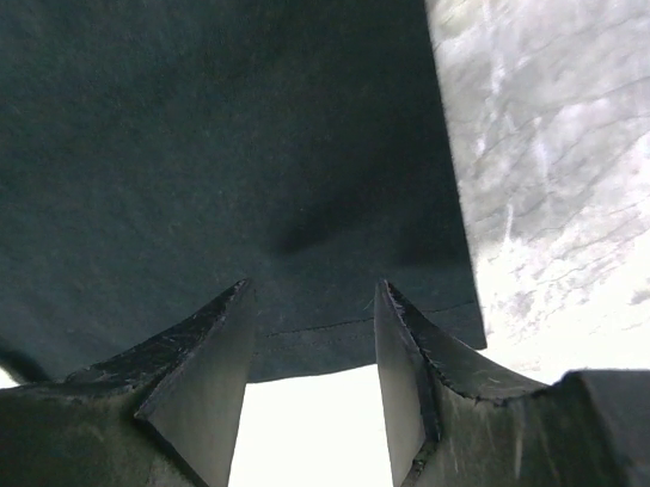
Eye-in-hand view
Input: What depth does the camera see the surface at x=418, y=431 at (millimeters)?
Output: 74
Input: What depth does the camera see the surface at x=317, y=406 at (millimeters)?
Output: 205
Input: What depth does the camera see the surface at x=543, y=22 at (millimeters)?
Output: 121
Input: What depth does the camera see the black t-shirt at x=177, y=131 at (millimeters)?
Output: 145
